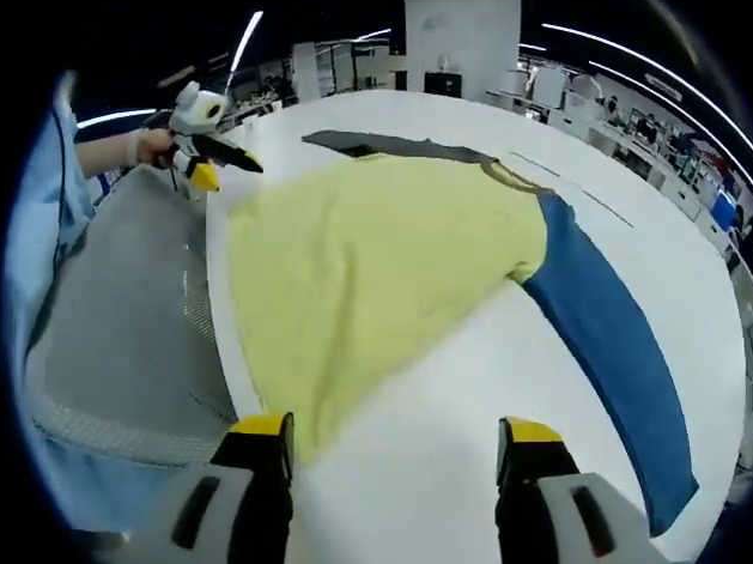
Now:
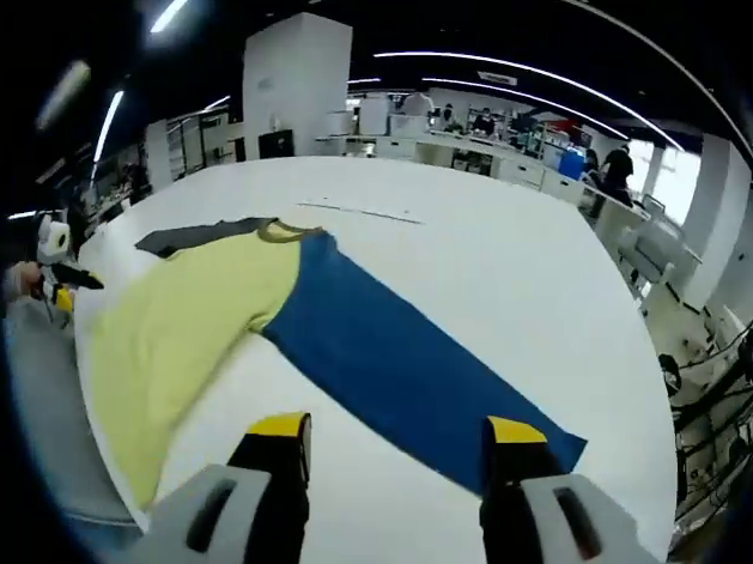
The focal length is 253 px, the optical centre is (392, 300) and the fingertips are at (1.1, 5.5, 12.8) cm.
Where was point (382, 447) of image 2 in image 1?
[620, 446]
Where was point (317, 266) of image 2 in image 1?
[564, 232]
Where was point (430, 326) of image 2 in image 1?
[652, 336]
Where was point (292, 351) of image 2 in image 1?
[557, 315]
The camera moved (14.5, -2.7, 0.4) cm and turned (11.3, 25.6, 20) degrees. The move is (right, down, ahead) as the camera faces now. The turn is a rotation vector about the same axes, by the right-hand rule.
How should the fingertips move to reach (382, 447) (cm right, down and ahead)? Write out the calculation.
In image 1: (620, 446)
Lens distortion: too large to triangulate
Estimated depth ≈ 15.9 cm
Right of the camera ≈ -0.7 cm
Down from the camera ≈ 10.5 cm
Offset = (right, down, depth) - fingertips = (-0.7, 10.5, 15.9) - (1.1, 5.5, 12.8) = (-1.8, 5.0, 3.1) cm
Between the fingers? no
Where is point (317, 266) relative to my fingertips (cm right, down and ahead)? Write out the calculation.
In image 1: (564, 232)
Lens distortion: too large to triangulate
Estimated depth ≈ 31.4 cm
Right of the camera ≈ -9.6 cm
Down from the camera ≈ -4.4 cm
Offset = (right, down, depth) - fingertips = (-9.6, -4.4, 31.4) - (1.1, 5.5, 12.8) = (-10.7, -9.9, 18.6) cm
Between the fingers? no
